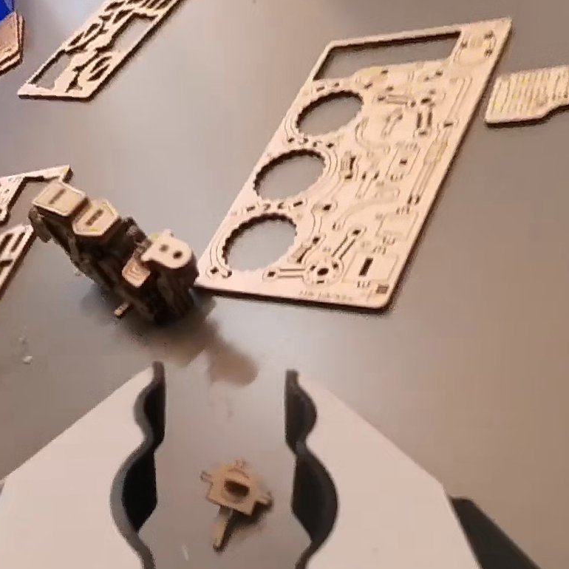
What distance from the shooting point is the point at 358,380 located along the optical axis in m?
0.204

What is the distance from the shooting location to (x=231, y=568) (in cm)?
16.9

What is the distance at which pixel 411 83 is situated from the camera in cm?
30.6

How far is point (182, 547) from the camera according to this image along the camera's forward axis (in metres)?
0.178

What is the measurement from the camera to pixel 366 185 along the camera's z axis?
0.269 metres

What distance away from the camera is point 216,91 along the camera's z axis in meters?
0.373
